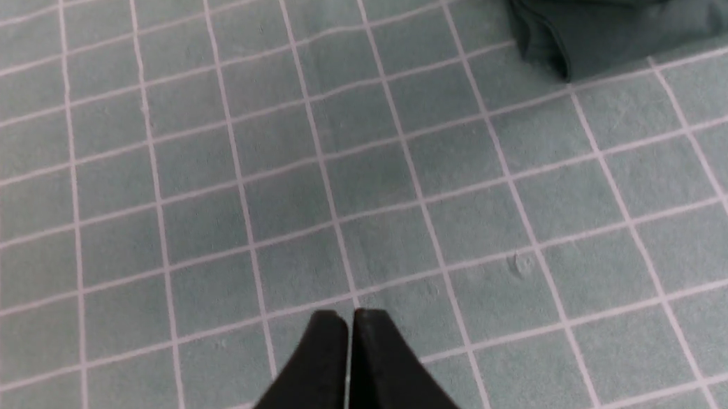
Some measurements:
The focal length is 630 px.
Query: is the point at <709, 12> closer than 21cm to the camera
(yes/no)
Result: no
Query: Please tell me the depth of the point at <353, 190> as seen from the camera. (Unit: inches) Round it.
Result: 14in
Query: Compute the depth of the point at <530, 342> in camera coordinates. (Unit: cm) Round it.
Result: 31cm
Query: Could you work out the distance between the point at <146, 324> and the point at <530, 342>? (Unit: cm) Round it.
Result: 19cm
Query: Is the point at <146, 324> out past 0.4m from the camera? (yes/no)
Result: no
